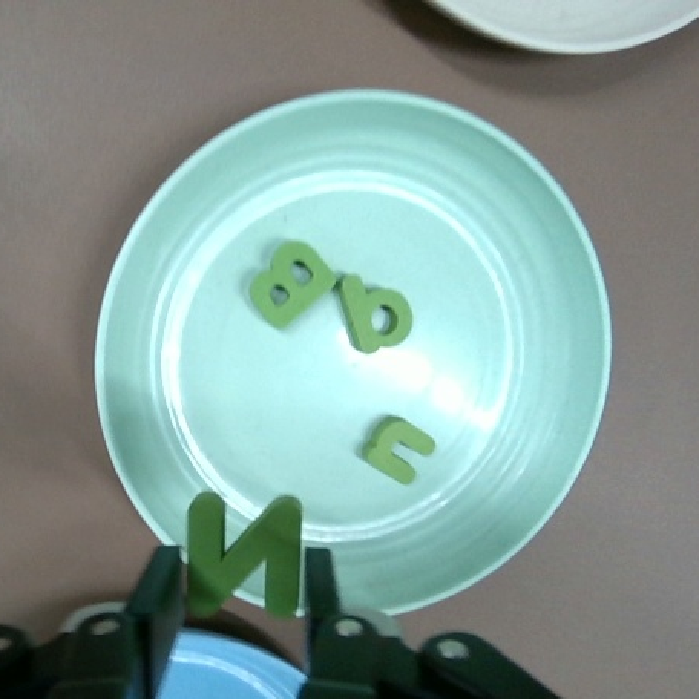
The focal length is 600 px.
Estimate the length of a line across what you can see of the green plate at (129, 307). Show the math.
Actual span ≈ 19.4 cm
Opposite edges: (117, 260), (598, 420)
Apparent span = √((598 - 117)² + (420 - 260)²) = 507 px
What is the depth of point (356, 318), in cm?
23.1
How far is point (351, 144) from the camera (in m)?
0.216
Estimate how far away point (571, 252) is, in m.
0.228
